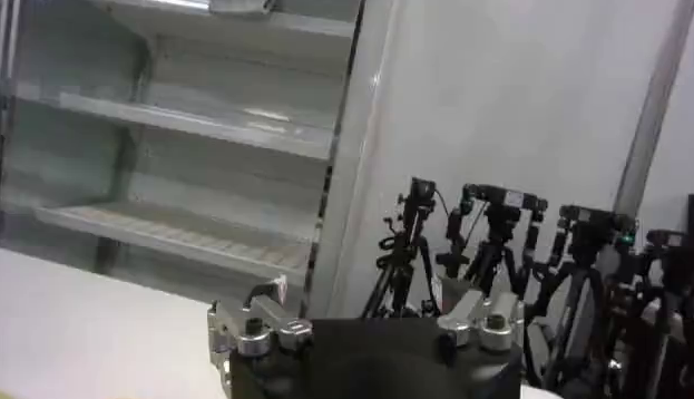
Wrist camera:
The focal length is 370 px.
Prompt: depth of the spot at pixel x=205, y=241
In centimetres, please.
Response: 117.6

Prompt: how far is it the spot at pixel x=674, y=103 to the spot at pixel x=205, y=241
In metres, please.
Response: 1.795

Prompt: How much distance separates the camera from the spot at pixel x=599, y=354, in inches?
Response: 37.9

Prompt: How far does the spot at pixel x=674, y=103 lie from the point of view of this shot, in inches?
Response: 54.7

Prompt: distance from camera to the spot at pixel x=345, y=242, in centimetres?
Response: 152.8

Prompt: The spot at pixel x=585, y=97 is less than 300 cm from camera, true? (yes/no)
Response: yes

